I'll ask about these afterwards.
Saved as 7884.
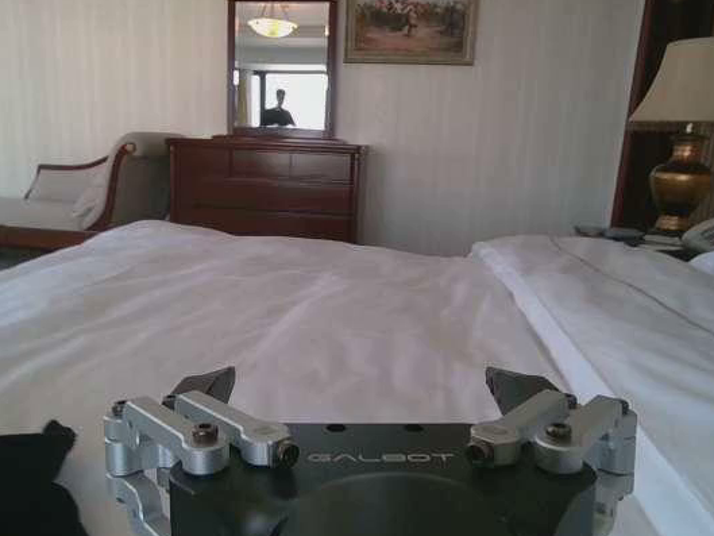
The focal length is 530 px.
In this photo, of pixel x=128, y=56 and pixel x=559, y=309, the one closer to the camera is pixel x=559, y=309.
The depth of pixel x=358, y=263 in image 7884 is four feet.
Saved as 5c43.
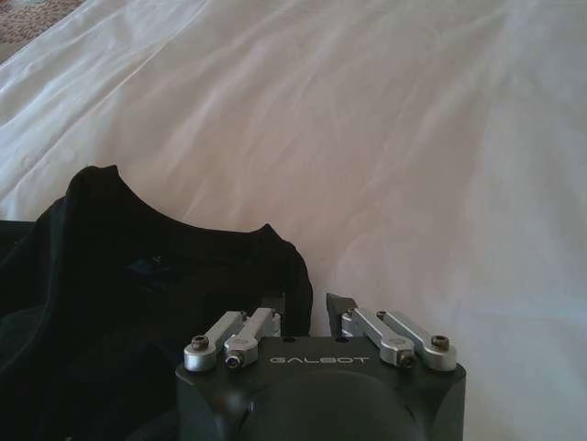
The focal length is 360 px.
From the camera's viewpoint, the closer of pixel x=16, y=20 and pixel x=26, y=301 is pixel x=26, y=301.
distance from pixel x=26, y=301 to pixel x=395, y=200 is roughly one foot
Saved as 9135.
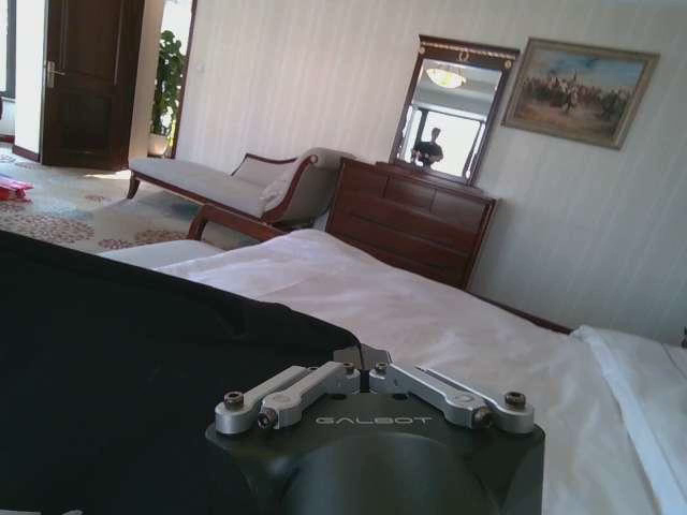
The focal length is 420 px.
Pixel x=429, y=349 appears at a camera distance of three feet.
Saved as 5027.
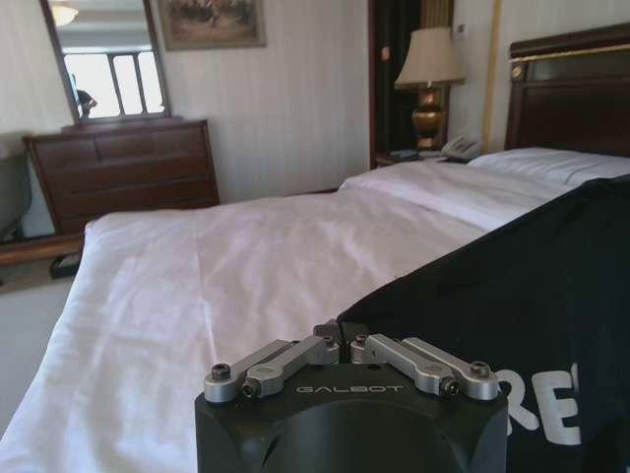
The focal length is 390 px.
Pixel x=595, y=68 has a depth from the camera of five feet.
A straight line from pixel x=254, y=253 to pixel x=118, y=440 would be two feet long.
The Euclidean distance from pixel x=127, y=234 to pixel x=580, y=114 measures six feet.
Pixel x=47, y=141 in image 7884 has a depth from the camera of twelve feet.
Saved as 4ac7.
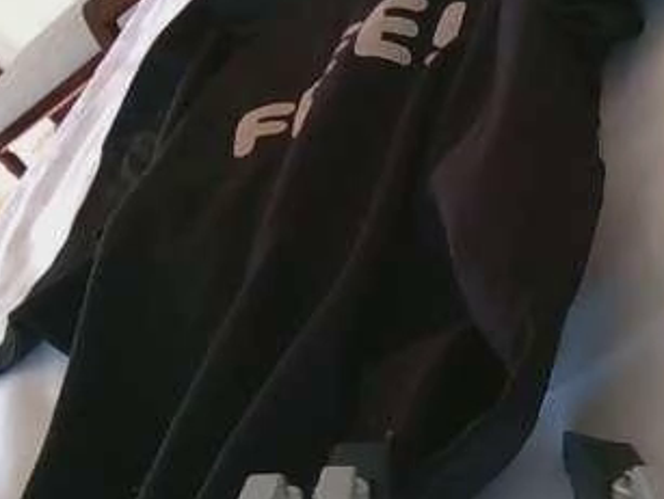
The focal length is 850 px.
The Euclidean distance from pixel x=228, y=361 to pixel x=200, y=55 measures one foot.
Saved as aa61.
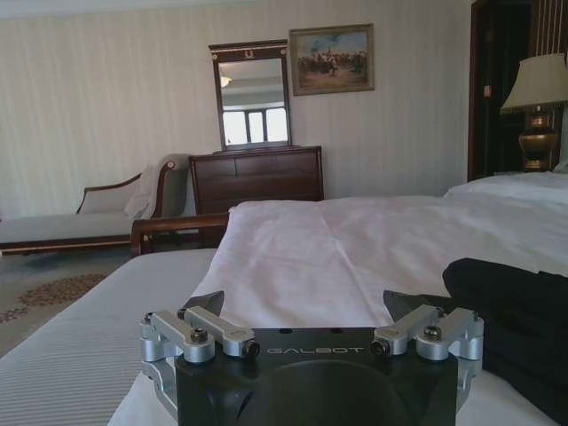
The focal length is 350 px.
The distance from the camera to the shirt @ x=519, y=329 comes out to one foot.
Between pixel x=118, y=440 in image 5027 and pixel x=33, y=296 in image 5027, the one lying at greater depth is pixel x=33, y=296 in image 5027.
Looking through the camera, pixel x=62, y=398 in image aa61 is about two feet away.
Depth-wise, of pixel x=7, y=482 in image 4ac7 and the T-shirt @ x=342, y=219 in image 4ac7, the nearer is the T-shirt @ x=342, y=219 in image 4ac7.
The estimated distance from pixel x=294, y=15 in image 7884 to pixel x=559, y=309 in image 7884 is ten feet.
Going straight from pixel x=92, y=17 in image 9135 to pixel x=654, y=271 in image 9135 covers seventeen feet.
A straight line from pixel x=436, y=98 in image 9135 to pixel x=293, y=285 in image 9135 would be eight feet long.
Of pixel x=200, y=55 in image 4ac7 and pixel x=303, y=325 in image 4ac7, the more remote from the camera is pixel x=200, y=55 in image 4ac7.
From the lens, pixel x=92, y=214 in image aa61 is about ten feet away.
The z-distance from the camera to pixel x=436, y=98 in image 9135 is ten feet.
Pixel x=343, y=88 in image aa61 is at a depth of eleven feet.
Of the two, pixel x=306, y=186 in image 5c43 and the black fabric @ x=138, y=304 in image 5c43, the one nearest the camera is the black fabric @ x=138, y=304 in image 5c43.
